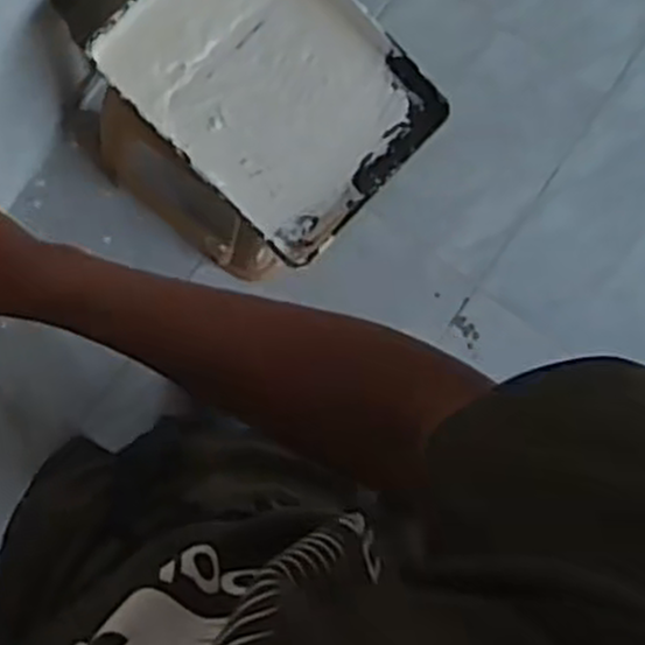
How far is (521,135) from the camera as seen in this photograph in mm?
1549

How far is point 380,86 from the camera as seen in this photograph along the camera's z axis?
1.074 m

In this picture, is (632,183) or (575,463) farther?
(632,183)

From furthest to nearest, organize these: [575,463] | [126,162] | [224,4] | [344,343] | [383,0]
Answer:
[383,0], [126,162], [224,4], [344,343], [575,463]

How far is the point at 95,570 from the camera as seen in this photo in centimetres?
52.2

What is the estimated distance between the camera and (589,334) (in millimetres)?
1531

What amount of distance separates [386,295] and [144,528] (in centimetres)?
101.9

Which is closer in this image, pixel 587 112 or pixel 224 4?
pixel 224 4

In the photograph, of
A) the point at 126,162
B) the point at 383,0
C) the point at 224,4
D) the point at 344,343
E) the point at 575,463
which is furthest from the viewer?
the point at 383,0

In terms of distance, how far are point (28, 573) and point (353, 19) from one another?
0.727 m

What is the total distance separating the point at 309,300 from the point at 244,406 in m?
1.017

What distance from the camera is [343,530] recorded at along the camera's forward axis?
41.5cm

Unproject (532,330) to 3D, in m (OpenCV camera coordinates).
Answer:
(0.334, 0.010, 1.522)

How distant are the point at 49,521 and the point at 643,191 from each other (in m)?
1.249

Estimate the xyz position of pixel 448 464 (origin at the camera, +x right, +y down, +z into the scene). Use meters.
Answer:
(0.051, 0.058, 0.390)

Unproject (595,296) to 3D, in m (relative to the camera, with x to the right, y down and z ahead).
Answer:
(0.442, -0.046, 1.553)

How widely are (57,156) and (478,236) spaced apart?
698 millimetres

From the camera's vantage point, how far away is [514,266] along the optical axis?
1.531 m

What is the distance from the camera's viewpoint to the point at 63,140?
1427mm

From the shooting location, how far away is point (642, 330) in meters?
1.560

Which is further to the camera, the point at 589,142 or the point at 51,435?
the point at 589,142

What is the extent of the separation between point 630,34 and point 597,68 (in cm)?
7.7

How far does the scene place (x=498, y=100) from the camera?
1.543m
